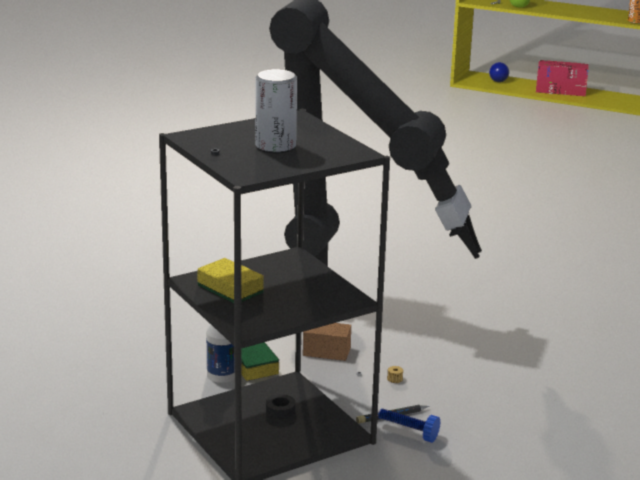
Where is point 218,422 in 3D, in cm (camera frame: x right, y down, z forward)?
(-18.3, 33.0, 228.1)

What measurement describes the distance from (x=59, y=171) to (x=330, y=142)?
4.943 feet

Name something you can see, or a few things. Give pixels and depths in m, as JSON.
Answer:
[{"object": "gear", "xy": [395, 374], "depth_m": 2.437}, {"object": "bolt", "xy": [414, 423], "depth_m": 2.264}]

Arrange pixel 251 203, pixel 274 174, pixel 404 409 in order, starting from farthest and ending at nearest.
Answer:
pixel 251 203 > pixel 404 409 > pixel 274 174

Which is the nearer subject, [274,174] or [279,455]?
[274,174]

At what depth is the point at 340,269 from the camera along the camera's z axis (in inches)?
114.06

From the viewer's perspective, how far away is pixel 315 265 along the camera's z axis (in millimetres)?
2271

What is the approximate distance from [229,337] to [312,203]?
2.070 feet

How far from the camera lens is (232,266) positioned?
85.89 inches

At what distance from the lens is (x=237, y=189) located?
6.210ft

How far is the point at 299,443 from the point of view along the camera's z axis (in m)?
2.23

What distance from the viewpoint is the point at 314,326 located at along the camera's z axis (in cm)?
208.1

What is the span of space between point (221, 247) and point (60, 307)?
0.45m

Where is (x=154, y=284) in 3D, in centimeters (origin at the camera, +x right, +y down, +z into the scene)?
(-36.8, 9.9, 280.6)

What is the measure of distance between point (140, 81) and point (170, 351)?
6.680 feet

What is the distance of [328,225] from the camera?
262.9 cm

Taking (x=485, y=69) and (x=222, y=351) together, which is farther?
(x=485, y=69)

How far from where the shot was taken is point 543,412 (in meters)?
2.36
